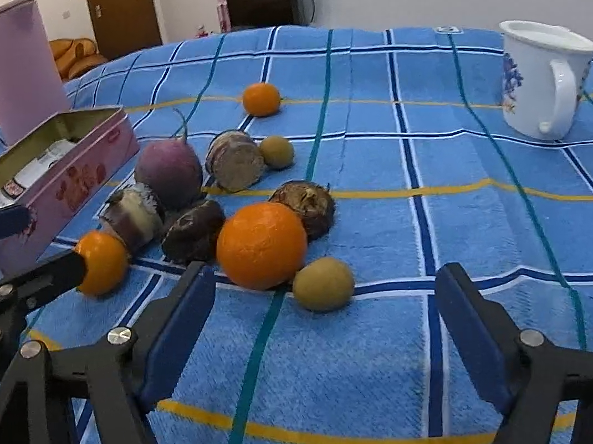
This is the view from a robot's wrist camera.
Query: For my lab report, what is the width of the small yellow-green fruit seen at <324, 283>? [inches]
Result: about 1in
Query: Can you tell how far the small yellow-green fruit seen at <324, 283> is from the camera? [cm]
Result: about 15cm
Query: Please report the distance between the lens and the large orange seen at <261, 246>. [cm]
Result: about 16cm
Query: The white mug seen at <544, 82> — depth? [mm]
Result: about 240mm
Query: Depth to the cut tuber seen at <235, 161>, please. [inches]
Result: about 9in
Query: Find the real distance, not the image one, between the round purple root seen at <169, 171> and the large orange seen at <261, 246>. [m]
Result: about 0.10m
